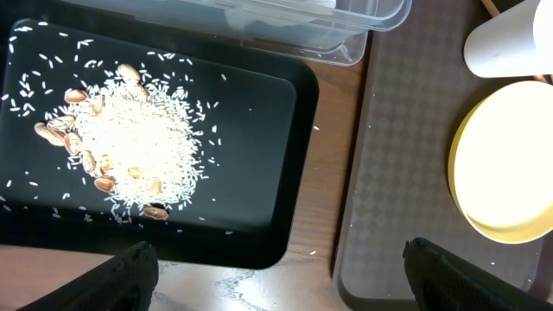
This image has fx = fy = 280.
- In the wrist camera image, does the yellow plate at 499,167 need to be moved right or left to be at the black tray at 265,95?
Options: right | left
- left
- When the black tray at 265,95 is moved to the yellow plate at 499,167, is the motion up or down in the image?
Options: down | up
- down
